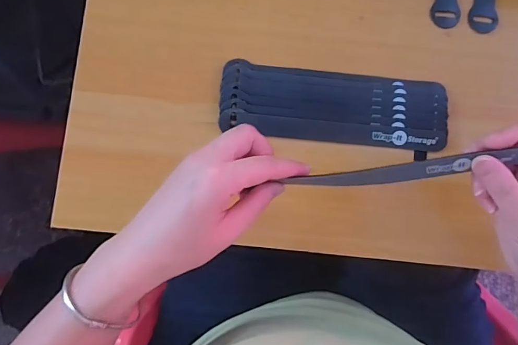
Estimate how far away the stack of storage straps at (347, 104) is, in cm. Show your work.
Edges: (219, 94), (447, 121)
Real span ≈ 20.6 cm
Span in pixels = √((447 − 219)² + (121 − 94)²) = 230 px
Focal length ≈ 390 px
Distance from the camera = focal length × real span ÷ span in pixels = 390 × 20.6 ÷ 230 = 34.9 cm
